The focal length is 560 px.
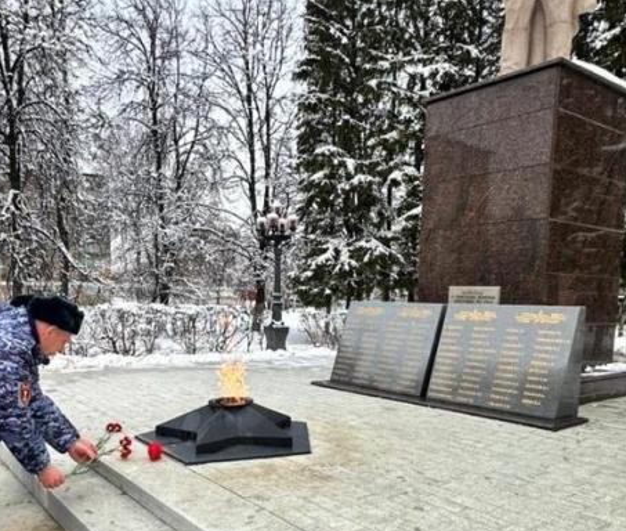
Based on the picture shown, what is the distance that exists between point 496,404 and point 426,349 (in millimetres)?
902

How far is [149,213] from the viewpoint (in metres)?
17.4

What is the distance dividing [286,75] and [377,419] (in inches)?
625

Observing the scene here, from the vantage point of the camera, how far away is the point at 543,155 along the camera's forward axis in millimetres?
5965

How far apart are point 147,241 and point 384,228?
7245mm

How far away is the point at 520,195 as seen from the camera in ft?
20.1

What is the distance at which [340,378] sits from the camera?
6.64 metres

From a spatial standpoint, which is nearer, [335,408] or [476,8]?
[335,408]

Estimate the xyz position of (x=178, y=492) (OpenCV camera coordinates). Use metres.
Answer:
(-0.75, 1.24, 3.14)

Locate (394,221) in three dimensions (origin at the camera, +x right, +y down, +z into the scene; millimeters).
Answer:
(2241, -1270, 16204)

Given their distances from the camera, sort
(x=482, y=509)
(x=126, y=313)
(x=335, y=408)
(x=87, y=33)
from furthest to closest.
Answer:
(x=87, y=33) > (x=126, y=313) > (x=335, y=408) > (x=482, y=509)

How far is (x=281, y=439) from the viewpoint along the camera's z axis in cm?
399

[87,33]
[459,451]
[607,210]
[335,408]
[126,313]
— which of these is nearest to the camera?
[459,451]

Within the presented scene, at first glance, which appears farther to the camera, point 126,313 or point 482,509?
point 126,313

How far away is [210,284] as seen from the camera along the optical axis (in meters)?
18.5

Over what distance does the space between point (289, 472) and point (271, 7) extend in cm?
1831

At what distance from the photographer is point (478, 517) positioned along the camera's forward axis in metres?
3.05

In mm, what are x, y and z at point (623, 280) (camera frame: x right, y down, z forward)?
(7339, 284, 14424)

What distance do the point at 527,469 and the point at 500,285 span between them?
8.85ft

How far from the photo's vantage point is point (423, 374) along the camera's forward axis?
5.94 m

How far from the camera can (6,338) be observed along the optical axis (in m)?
2.36

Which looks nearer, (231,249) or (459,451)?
(459,451)

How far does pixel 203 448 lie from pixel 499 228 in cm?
404
